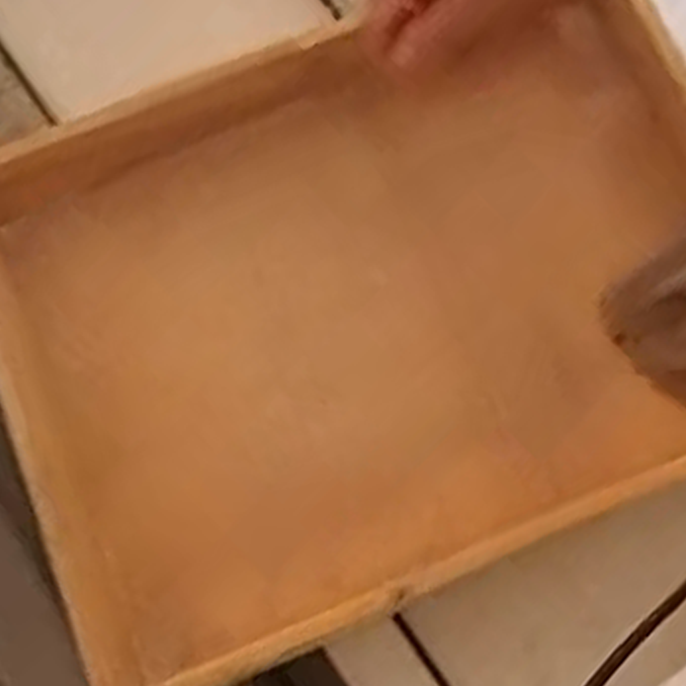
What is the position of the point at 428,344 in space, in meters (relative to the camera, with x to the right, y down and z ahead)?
(0.064, 0.001, 0.865)

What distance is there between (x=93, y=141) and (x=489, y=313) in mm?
315

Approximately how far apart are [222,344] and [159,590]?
17.8 centimetres

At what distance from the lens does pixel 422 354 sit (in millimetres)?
864

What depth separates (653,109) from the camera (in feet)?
2.851

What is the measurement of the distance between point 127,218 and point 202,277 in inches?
3.02

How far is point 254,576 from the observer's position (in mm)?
816

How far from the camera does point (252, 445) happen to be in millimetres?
845

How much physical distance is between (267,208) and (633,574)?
38.2 centimetres

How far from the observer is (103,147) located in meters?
0.839

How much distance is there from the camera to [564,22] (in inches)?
34.42

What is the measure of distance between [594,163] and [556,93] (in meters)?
0.061

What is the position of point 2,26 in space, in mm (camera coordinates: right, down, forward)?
(-293, -273, 1009)

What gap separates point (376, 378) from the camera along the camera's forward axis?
0.861 meters

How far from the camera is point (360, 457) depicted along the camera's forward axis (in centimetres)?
84.5

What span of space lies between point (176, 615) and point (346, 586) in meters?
0.117

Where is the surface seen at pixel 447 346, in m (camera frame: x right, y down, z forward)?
(0.079, 0.003, 0.865)

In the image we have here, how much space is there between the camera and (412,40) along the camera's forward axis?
72.3 centimetres
